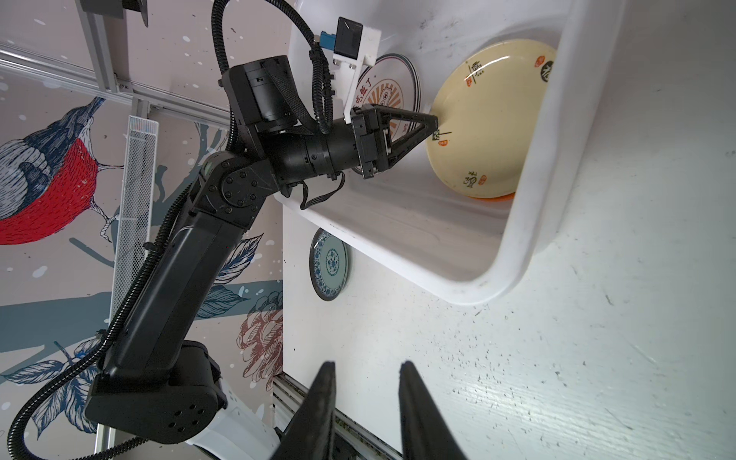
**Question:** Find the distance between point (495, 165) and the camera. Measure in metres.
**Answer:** 0.29

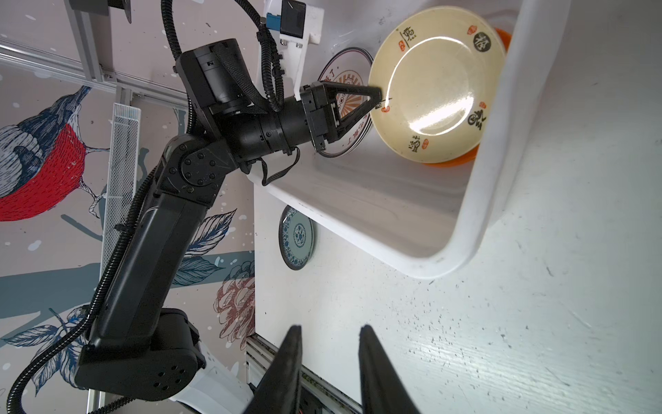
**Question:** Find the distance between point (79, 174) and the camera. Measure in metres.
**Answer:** 0.59

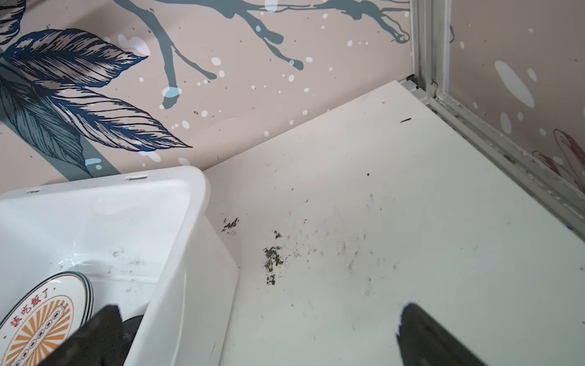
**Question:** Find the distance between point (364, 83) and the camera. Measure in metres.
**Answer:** 0.50

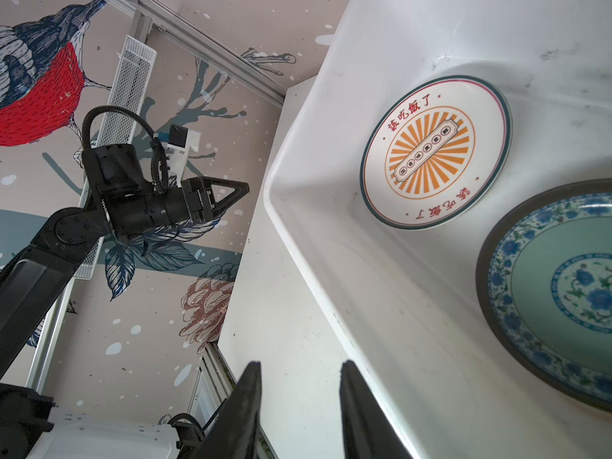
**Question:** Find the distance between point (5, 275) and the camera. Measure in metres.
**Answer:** 0.31

